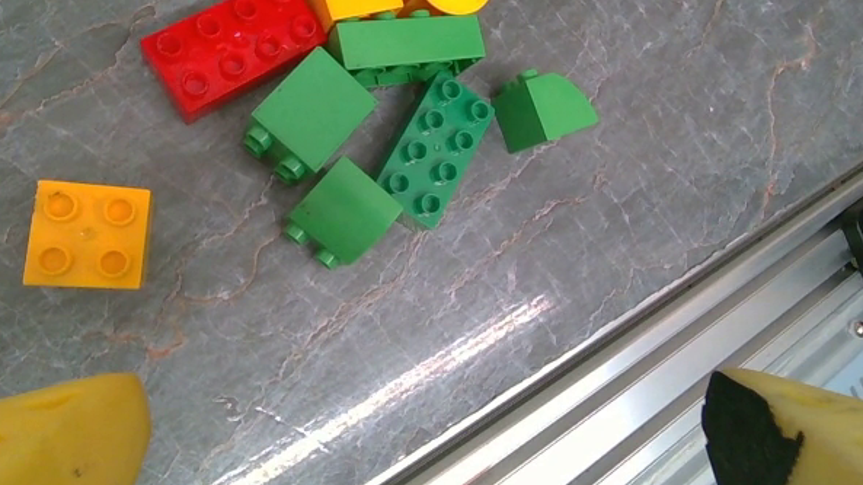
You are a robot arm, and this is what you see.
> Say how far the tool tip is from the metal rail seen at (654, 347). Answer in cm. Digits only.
24.7
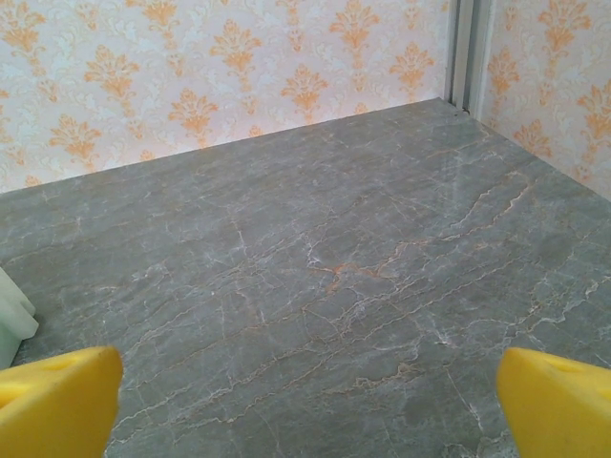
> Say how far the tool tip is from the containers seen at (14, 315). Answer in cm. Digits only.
23.2
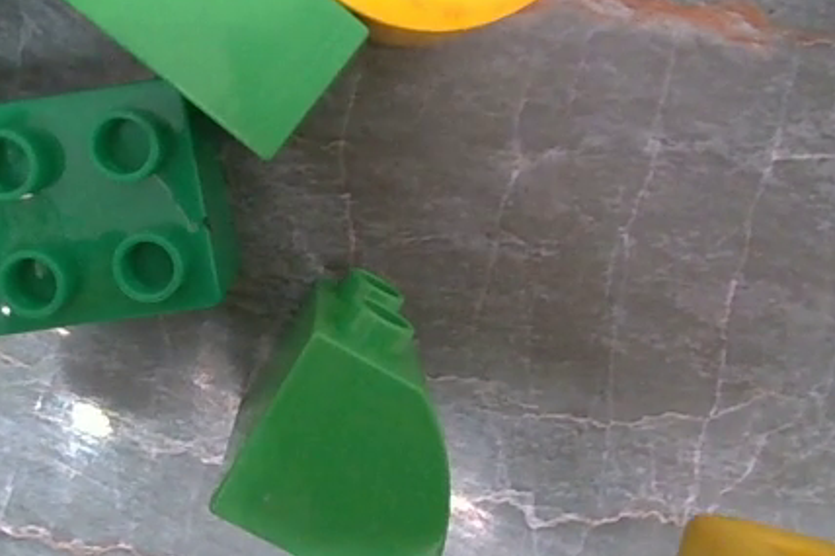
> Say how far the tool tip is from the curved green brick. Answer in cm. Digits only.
1.2
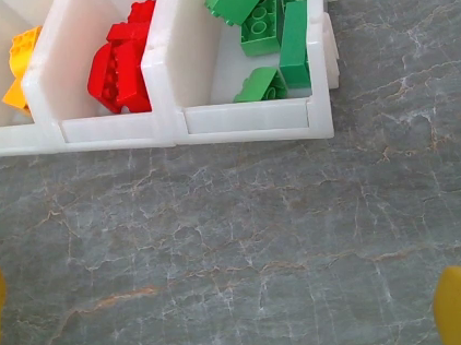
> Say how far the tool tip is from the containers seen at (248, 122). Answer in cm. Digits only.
21.2
